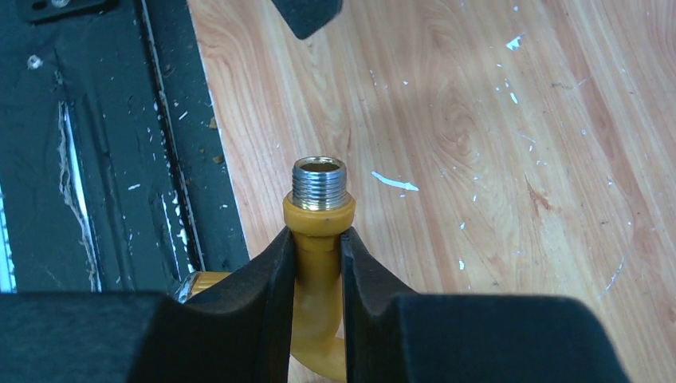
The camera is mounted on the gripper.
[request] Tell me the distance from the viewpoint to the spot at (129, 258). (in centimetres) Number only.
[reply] 23.4
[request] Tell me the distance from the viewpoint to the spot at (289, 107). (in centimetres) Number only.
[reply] 24.7
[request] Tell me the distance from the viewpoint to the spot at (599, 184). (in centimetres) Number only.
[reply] 23.6
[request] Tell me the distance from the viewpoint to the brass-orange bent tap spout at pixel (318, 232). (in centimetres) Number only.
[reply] 12.1
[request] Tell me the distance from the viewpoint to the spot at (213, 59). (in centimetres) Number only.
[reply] 25.2
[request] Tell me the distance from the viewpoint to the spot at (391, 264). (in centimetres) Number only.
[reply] 23.2
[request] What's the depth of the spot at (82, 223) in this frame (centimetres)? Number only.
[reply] 23.4
